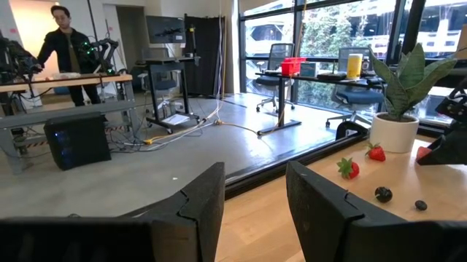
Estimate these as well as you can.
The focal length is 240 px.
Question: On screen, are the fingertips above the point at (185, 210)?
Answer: Yes

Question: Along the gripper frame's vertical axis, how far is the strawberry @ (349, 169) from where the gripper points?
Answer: Down: 6.4 inches

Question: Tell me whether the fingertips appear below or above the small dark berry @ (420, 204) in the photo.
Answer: Above

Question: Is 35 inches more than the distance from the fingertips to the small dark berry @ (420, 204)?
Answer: Yes

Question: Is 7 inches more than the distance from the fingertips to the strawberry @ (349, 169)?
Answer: No

